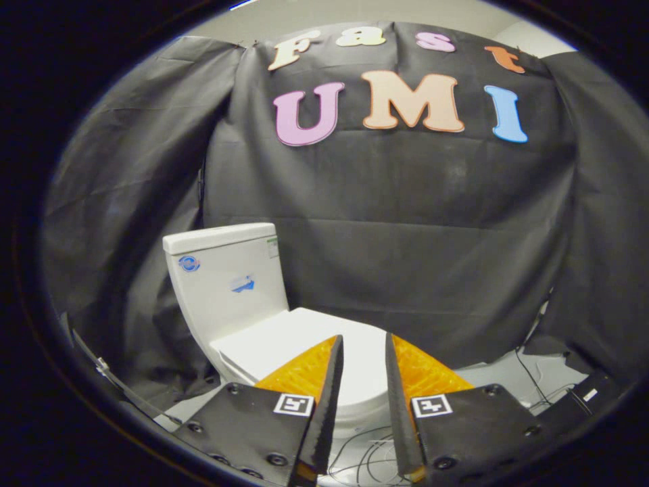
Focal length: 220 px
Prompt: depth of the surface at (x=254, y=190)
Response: 84.1 centimeters

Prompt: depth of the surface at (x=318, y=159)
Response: 71.8 centimeters

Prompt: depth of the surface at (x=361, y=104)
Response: 60.7 centimeters

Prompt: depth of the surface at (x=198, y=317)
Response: 48.8 centimeters

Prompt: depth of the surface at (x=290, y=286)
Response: 87.0 centimeters

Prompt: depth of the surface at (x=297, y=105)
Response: 70.3 centimeters

